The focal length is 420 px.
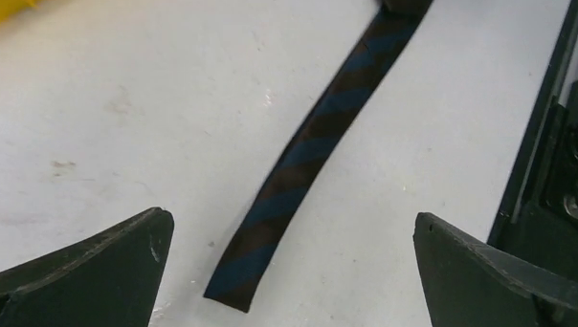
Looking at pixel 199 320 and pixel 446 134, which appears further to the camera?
pixel 446 134

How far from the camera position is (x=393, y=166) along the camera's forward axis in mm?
399

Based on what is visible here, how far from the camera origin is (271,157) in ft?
1.210

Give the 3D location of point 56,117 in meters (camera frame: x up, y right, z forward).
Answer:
(0.036, -0.183, 0.333)

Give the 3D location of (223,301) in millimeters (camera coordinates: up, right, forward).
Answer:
(-100, -47, 299)

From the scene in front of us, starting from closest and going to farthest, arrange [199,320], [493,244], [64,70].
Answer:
[199,320] < [64,70] < [493,244]

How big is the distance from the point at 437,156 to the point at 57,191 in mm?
342

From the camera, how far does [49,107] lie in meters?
0.334

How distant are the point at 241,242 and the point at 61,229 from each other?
131mm

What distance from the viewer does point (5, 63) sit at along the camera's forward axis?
0.336 m

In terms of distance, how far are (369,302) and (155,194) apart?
19.9 cm

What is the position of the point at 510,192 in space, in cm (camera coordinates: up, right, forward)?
(-3.1, 23.5, 42.7)

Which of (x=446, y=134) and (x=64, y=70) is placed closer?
(x=64, y=70)

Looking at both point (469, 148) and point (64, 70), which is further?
point (469, 148)

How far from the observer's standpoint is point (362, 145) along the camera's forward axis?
1.303 ft

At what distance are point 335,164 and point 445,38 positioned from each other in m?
0.220

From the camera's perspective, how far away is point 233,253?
31.0 cm

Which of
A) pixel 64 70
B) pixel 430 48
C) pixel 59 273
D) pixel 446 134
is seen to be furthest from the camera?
pixel 430 48

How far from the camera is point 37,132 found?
32.5 cm

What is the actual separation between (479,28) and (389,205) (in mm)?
270

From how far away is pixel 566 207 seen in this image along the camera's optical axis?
0.432 meters

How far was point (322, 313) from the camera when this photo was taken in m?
0.334

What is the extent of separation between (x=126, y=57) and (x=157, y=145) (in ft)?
0.281
